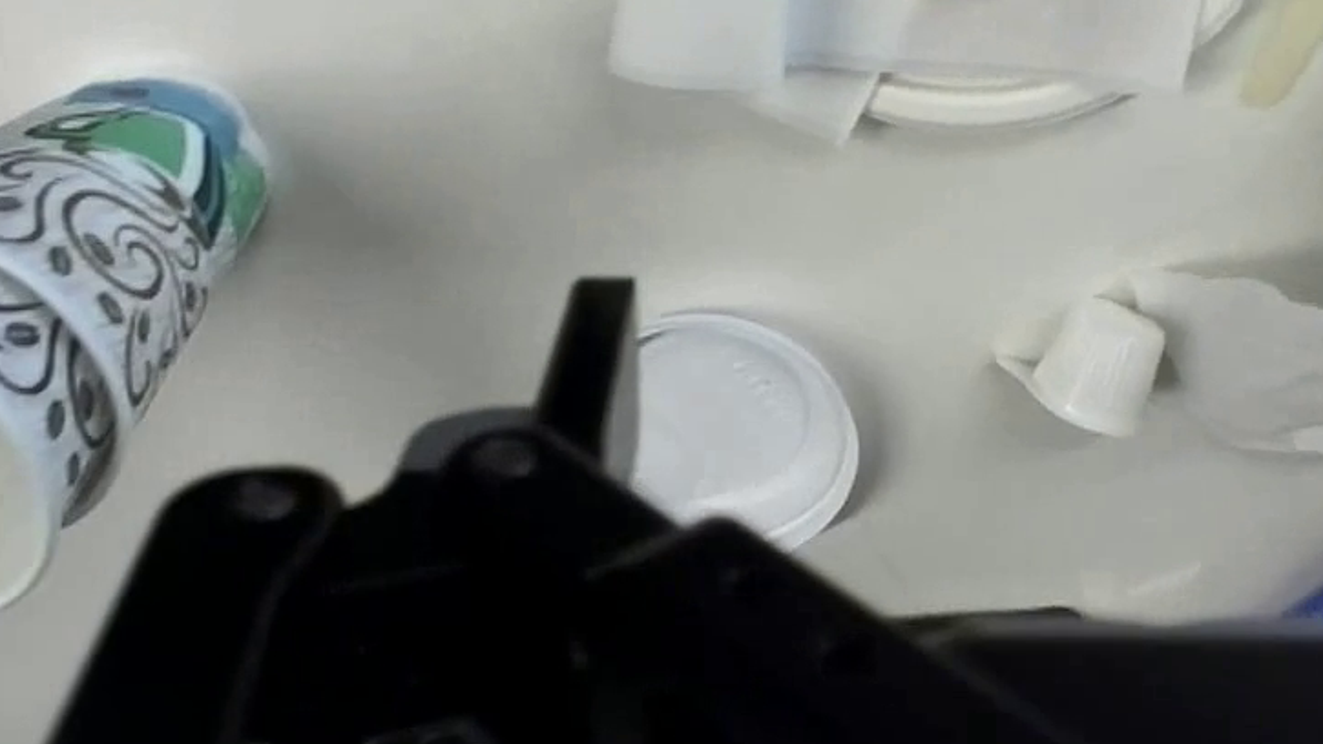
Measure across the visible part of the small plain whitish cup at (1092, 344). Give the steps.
Actual size ≈ 3.7 cm
Opposite edges: (1057, 417), (1115, 299)
Apparent size = √((1115 − 1057)² + (417 − 299)²) = 131 px
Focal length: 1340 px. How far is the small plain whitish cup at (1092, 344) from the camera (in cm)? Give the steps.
Depth = focal length × actual size ÷ apparent size = 1340 × 3.7 ÷ 131 = 37.8 cm
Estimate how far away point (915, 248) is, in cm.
38.4
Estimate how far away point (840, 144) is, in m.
0.370
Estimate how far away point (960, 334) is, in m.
0.397
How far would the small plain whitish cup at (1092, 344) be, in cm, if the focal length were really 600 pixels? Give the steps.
Depth = focal length × actual size ÷ apparent size = 600 × 3.7 ÷ 131 = 16.9 cm
